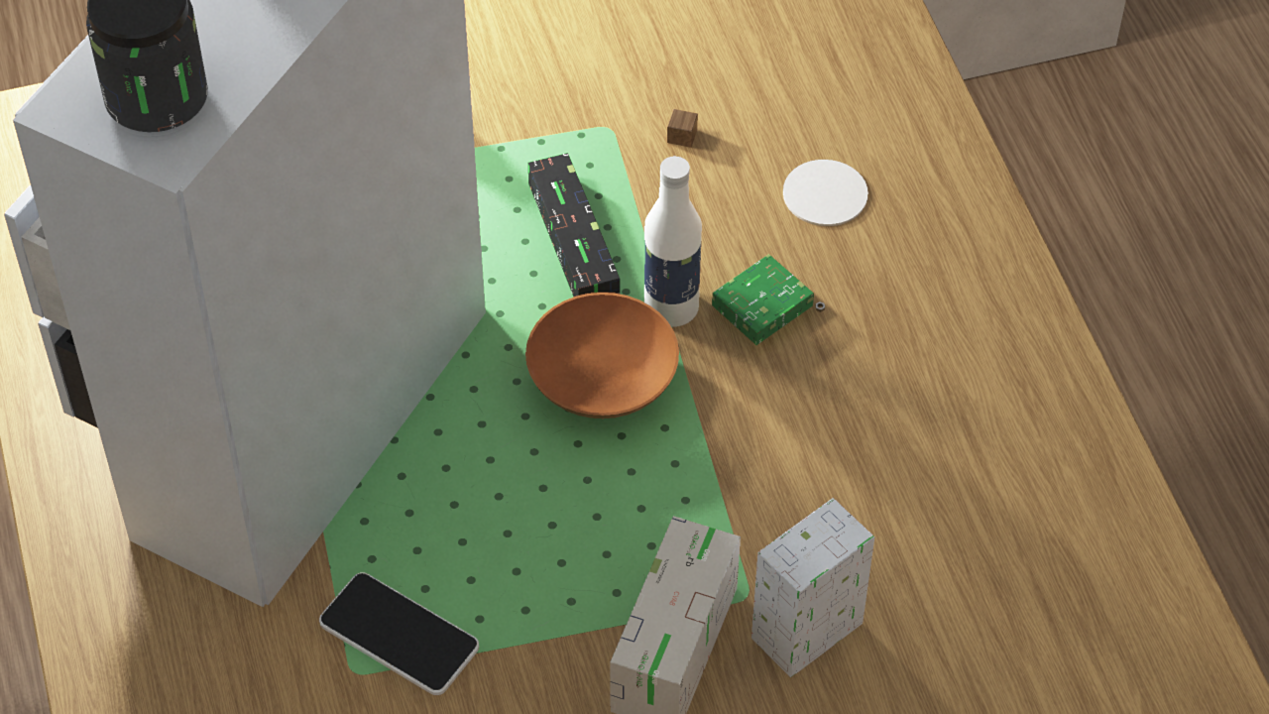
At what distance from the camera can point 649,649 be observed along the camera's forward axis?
251.1 centimetres

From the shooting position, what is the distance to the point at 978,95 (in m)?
4.036

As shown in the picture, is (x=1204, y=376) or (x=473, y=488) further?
(x=1204, y=376)

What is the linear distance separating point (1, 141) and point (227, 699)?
802 millimetres

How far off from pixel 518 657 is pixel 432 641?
0.285ft

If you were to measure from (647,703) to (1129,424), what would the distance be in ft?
2.067

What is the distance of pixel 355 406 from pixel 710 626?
1.389 ft

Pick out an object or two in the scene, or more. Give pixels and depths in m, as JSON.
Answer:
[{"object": "box", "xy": [762, 299], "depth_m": 2.860}]

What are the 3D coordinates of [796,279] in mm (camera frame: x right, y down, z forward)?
(178, -85, 2877)

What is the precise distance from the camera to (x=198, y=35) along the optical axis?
88.27 inches

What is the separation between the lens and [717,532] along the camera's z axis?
259.1 cm

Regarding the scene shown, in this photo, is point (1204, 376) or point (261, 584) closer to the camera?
point (261, 584)

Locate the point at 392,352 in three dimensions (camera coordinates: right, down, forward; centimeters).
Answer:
(-24.8, -0.5, 268.0)

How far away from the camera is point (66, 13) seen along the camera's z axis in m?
4.134

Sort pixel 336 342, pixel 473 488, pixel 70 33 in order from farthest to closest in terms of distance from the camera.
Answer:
pixel 70 33
pixel 473 488
pixel 336 342

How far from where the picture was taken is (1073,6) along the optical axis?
3990 mm

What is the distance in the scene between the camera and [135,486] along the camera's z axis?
2594 mm

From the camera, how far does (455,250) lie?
2724 mm
